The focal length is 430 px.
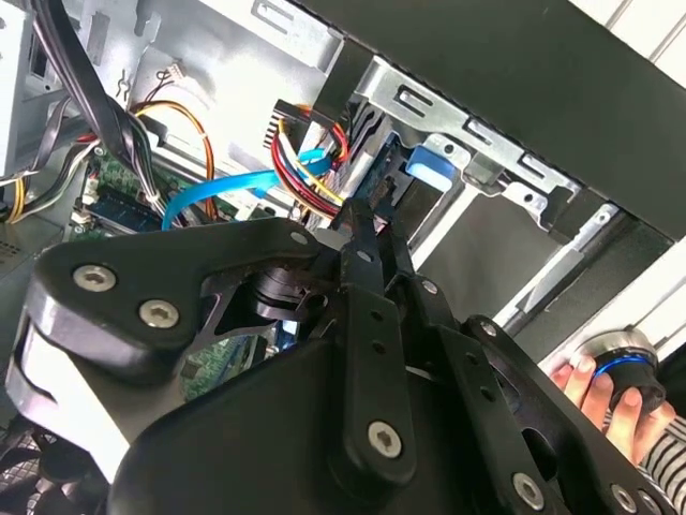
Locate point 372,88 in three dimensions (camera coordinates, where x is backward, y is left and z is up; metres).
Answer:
(-0.128, -0.010, 0.050)

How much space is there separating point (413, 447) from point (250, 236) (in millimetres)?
59

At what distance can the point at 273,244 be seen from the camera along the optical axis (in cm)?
10.3

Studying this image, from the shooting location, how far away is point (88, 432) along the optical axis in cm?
6.6

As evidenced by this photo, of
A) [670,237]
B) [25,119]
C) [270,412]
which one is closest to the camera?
[270,412]

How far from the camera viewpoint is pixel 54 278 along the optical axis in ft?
0.213

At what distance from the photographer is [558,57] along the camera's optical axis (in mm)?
117

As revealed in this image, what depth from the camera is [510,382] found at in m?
0.106

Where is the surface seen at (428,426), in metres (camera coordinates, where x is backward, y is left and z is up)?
(-0.079, -0.016, -0.032)

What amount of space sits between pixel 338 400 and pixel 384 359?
0.53 inches

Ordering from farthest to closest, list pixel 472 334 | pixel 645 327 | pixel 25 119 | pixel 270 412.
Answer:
pixel 645 327, pixel 25 119, pixel 472 334, pixel 270 412

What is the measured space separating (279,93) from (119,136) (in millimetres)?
122

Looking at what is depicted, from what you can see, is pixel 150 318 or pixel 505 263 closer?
pixel 150 318

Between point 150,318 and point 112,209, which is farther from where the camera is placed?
point 112,209

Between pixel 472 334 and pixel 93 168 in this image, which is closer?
pixel 472 334

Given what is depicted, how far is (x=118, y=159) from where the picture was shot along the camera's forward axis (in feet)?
0.746

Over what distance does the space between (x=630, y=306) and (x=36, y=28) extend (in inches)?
17.66

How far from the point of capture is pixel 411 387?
0.286 ft

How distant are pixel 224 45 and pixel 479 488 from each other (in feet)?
0.947

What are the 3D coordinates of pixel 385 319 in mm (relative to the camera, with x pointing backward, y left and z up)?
(-91, -10, -14)

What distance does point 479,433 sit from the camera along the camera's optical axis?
73 millimetres

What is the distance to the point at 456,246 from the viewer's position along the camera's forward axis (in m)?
0.285

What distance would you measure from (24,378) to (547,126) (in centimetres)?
14.2
